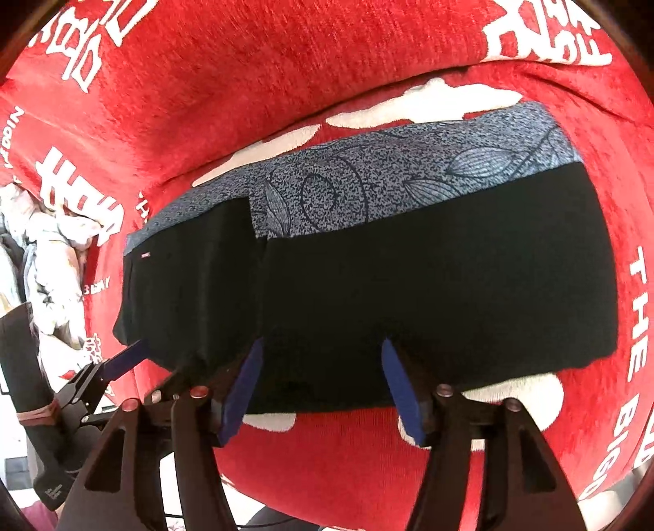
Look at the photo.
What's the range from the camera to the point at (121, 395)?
39.6 cm or so.

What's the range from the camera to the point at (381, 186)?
13.8 cm or so.

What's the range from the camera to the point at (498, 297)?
11.1 cm or so.

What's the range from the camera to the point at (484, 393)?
12.1 cm or so.

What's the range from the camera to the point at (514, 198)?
10.6 cm or so.

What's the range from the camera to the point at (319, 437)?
17.1 cm or so.

